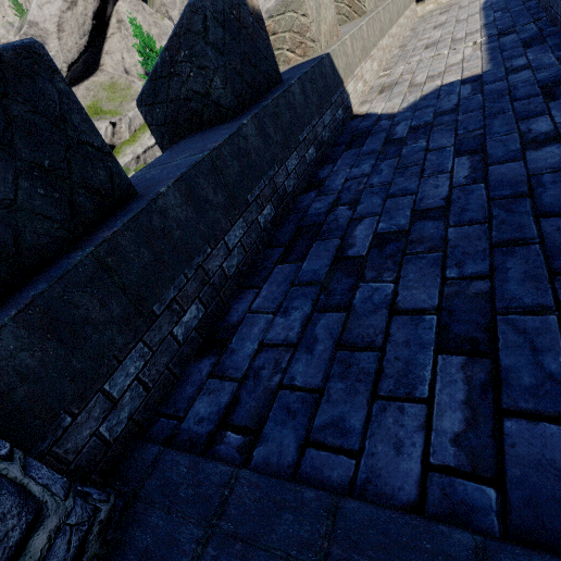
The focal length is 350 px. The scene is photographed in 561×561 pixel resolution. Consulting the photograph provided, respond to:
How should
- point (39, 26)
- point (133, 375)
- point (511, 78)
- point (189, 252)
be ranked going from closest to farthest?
point (133, 375), point (189, 252), point (511, 78), point (39, 26)

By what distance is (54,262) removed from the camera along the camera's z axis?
2.00 meters

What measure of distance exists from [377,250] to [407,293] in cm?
61

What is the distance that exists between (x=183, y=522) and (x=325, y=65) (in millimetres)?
5649

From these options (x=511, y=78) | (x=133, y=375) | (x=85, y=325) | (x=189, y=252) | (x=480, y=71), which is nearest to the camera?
(x=85, y=325)

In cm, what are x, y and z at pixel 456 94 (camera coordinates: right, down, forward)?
(250, -263, 514)

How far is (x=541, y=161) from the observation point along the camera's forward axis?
2.98 m

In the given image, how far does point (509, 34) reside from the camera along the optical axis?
21.9ft

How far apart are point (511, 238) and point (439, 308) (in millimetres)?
751

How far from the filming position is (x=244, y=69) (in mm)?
3873

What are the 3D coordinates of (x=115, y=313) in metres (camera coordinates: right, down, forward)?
(-0.98, 0.20, 2.05)

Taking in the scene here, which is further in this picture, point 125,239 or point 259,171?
point 259,171

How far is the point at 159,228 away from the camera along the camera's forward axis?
2380mm

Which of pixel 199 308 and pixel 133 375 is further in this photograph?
pixel 199 308

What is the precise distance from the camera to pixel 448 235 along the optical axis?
2639 millimetres

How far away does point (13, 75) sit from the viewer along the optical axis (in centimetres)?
194

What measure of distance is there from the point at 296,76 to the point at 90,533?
15.9ft

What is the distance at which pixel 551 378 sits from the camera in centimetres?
154

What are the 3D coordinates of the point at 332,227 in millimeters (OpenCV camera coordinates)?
(492, -491, 3361)

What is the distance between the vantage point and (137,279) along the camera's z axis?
2203 mm

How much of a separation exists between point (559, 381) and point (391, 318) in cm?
88

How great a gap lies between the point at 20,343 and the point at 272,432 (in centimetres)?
131

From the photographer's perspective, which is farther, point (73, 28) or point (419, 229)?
point (73, 28)
